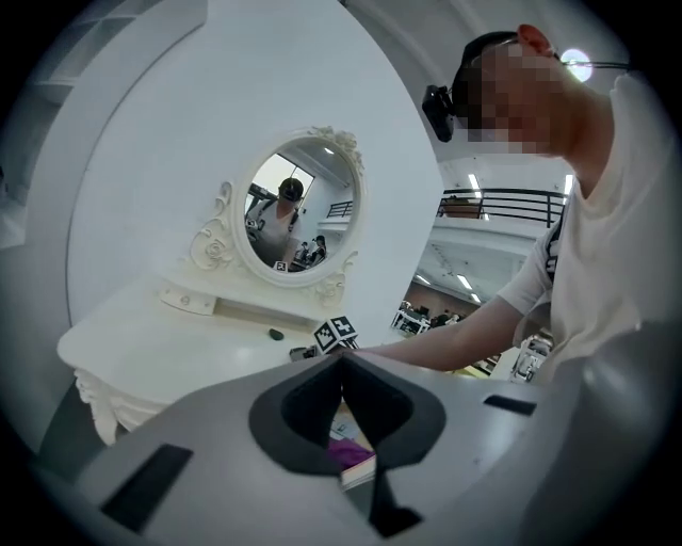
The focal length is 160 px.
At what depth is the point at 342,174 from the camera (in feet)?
2.22

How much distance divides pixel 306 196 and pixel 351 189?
9.16 inches

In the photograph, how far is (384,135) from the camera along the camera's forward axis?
68.8 cm

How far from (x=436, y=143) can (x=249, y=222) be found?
4.87m

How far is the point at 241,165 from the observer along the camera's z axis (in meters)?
0.44

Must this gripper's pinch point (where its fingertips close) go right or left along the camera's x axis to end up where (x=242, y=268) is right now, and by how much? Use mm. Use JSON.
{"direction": "left", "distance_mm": 371}

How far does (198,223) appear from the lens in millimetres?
426

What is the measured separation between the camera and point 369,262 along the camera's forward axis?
86.0 centimetres

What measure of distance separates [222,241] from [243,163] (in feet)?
0.93

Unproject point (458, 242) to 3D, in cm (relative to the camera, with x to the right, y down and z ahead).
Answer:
(222.0, -56.8, 259.0)

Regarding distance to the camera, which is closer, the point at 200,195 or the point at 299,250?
the point at 200,195

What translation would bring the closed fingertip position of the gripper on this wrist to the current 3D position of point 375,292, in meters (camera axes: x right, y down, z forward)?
(0.208, 0.068, 0.851)

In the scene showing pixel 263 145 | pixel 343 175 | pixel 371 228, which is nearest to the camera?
pixel 263 145

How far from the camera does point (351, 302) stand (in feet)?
2.84

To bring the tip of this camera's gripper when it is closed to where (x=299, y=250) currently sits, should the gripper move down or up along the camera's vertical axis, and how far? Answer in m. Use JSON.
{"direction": "up", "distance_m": 0.152}

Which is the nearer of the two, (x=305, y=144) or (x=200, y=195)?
(x=200, y=195)

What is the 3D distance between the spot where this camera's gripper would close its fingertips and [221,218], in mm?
589

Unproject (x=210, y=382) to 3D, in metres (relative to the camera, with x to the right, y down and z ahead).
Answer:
(-0.256, 0.217, 0.229)

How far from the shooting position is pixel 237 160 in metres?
0.43

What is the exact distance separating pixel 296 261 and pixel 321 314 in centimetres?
28.5

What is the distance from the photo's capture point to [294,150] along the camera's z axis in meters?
0.54

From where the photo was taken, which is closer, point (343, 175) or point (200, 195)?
point (200, 195)

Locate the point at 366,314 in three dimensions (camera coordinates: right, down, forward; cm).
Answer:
(15.9, 25.4, 96.5)

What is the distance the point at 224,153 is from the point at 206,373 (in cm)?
65.8

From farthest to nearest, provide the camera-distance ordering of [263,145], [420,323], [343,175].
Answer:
[420,323] > [343,175] > [263,145]

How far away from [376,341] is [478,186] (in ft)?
16.53

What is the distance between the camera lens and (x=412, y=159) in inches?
33.44
